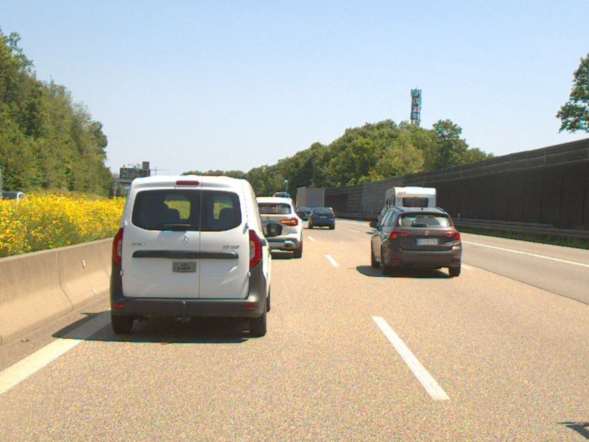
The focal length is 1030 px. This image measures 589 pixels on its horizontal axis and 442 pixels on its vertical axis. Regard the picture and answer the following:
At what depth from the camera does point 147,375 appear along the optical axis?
9.40 metres

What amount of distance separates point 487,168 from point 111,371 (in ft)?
212

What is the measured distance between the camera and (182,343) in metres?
11.6

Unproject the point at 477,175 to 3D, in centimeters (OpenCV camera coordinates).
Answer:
(1349, -316, 7564)

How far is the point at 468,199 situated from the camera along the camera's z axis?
78.7 meters

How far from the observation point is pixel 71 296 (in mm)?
14532

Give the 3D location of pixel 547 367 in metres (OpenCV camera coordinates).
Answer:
(2.45, 1.35, 10.03)

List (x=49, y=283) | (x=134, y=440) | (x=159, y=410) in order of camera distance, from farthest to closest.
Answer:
(x=49, y=283), (x=159, y=410), (x=134, y=440)

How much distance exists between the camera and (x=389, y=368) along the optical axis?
993 centimetres

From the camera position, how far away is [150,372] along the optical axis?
957 centimetres

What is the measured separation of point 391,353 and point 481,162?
65.2 m

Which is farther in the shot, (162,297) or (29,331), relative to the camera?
(29,331)

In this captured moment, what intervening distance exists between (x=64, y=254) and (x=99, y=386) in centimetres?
617

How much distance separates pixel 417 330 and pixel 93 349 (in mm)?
4219

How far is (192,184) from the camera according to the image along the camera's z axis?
35.4 ft

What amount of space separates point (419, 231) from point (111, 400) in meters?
14.4

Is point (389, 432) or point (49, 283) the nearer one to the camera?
point (389, 432)

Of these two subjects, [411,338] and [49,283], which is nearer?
[411,338]

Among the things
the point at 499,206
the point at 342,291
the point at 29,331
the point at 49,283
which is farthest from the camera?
the point at 499,206

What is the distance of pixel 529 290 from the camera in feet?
64.6

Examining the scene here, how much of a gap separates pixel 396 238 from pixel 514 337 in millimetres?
9636

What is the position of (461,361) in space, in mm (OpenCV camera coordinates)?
(1686, 1357, 10450)

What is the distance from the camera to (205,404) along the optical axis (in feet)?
26.4
